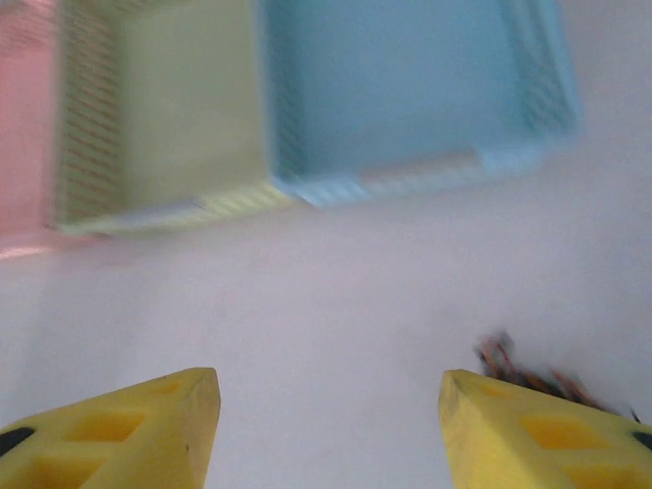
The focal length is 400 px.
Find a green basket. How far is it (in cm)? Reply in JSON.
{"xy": [159, 147], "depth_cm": 42.9}
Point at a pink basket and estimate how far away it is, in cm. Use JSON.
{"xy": [25, 22], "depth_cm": 47.1}
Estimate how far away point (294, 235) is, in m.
0.372
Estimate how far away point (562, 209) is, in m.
0.312
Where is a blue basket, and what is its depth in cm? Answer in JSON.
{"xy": [394, 97], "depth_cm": 36.0}
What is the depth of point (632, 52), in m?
0.317
